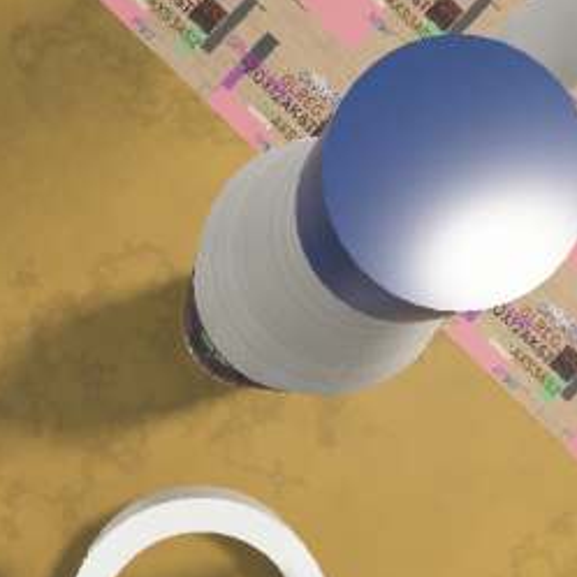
Looking at this photo, is the bottle at column 390, row 218 or the spot at column 33, row 82 farther from where the picture was taken?
Answer: the spot at column 33, row 82
I'm checking: the spot at column 45, row 339 further than 9.2 centimeters from the camera? Write 1 for yes and 0 for no.
Answer: 1
please estimate depth for the spot at column 490, row 364
Answer: about 106.3 centimeters
I'd like the distance from the camera to the spot at column 344, row 450.
Answer: about 22.7 centimeters
Judging from the image, how far is the bottle at column 390, row 218 from the spot at column 33, row 82?
Answer: about 21.0 centimeters
